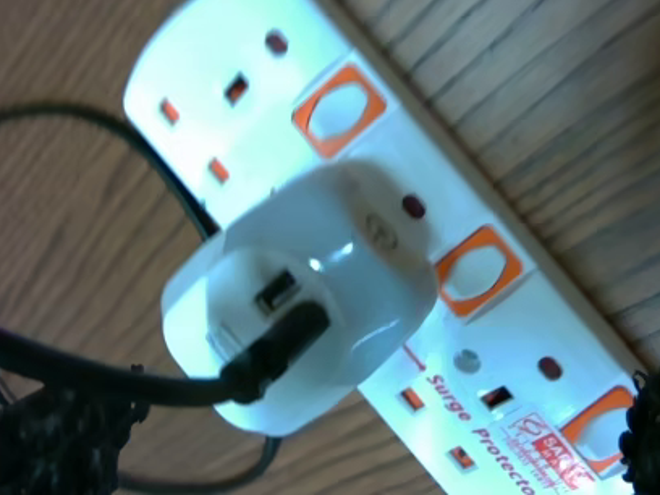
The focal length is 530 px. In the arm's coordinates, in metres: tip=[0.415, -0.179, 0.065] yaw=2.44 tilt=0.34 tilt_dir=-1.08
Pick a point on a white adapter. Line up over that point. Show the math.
White adapter: pixel (303, 293)
Where the gripper would land: (415, 332)
Gap right in the image ≈ -0.023 m
Gap up in the image ≈ 0.010 m
Image right, in the arm's axes = (cos(yaw), sin(yaw)) = (cos(2.44), sin(2.44)) = (-0.764, 0.645)
Image up, in the arm's axes = (-sin(yaw), cos(yaw)) = (-0.645, -0.764)
Move = gap right * image right + gap up * image up = -0.023 * (-0.764, 0.645) + 0.010 * (-0.645, -0.764) = (0.011, -0.022) m
New position = tip + move = (0.415, -0.179) + (0.011, -0.022) = (0.426, -0.201) m
Distance to move = sqrt(0.011^2 + (-0.022)^2) = 0.025 m
Lined up before moving (within 0.02 m)? 0.025 >= 0.02, so no
